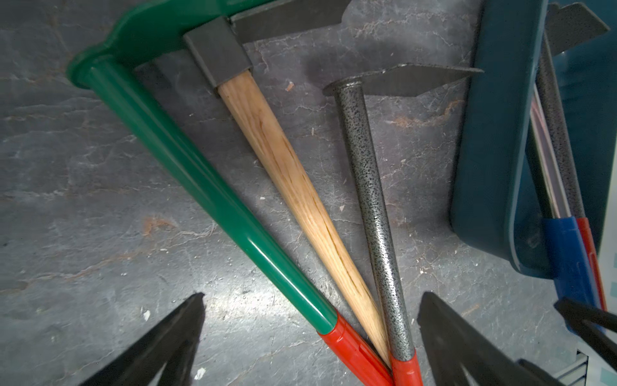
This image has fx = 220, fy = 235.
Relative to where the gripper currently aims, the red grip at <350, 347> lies three centimetres to the right and eleven centimetres down.
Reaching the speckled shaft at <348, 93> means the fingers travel three centimetres to the right, seven centimetres up and eleven centimetres forward.
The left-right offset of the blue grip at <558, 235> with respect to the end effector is twenty-six centimetres to the right.
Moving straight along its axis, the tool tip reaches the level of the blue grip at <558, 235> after twelve centimetres.
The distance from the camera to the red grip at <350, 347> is nineteen centimetres.
